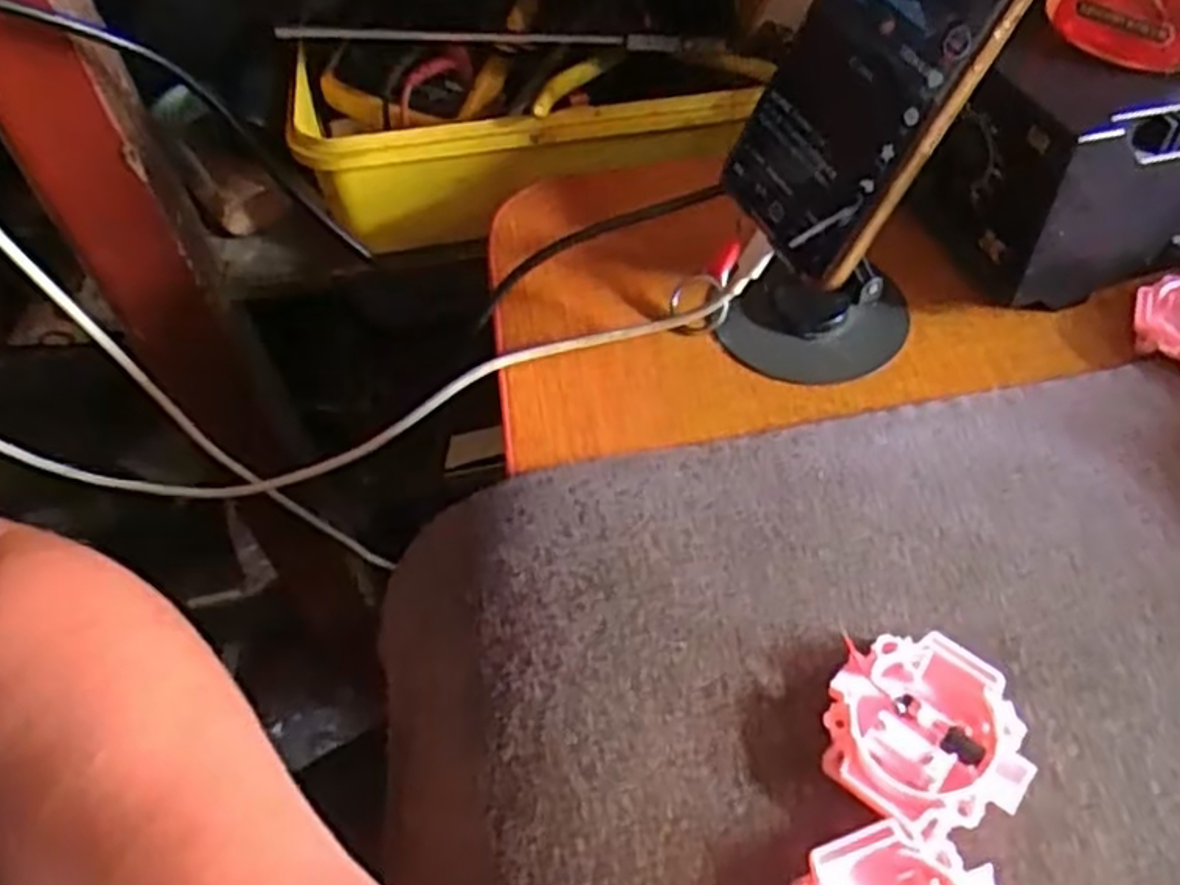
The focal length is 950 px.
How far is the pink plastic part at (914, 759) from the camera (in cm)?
26.7
